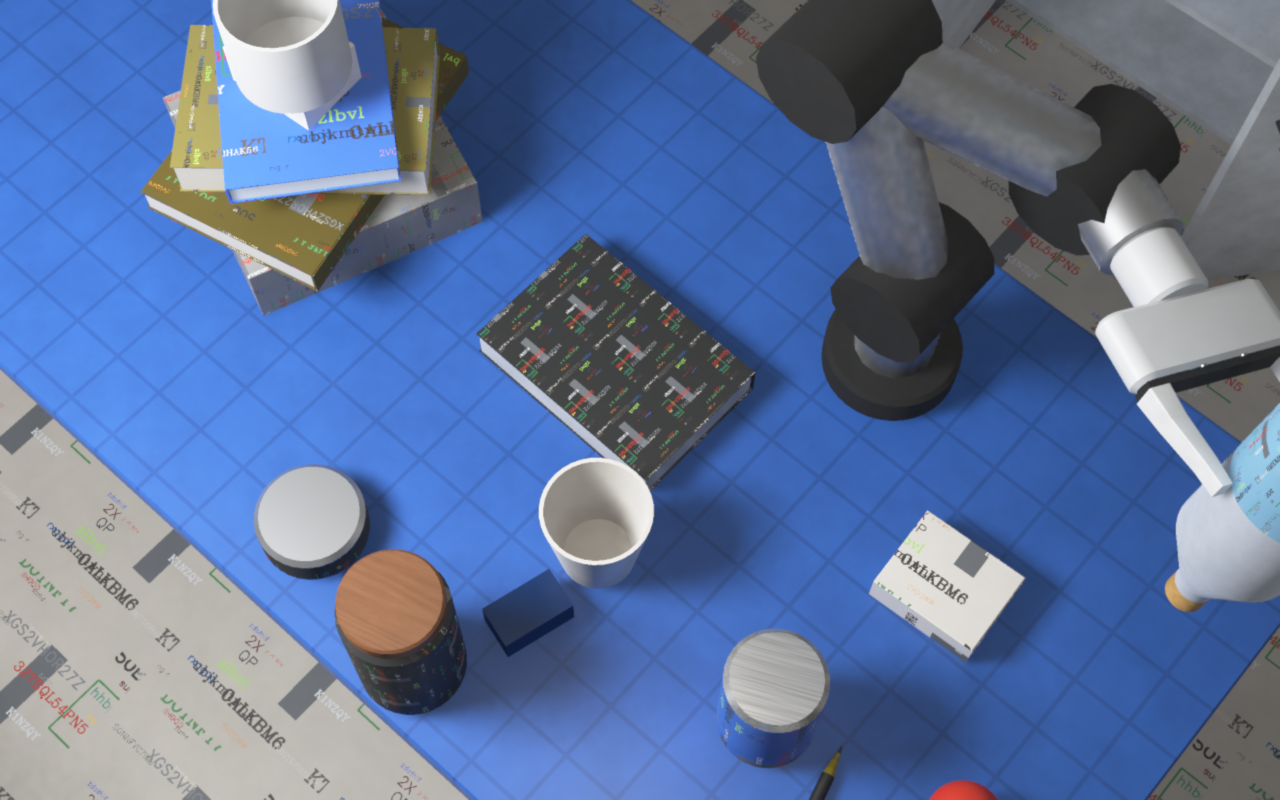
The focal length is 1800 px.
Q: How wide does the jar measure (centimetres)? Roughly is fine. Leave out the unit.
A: 8
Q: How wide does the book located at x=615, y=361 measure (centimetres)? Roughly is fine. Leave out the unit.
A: 13
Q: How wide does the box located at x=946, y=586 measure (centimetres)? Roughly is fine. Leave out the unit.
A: 9
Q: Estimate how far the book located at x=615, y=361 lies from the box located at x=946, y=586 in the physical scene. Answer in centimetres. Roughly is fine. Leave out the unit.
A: 31
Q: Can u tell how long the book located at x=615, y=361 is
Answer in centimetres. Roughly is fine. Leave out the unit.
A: 19
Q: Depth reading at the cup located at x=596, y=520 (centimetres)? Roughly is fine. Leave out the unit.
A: 140
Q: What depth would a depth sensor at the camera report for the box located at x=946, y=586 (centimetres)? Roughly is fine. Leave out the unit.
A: 135
